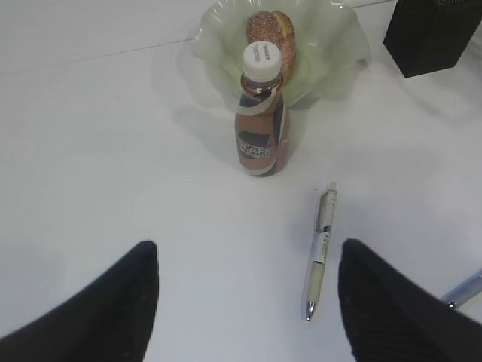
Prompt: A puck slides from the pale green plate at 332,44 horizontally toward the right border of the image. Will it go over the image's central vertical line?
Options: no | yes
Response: no

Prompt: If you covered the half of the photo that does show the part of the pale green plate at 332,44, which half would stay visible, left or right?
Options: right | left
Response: left

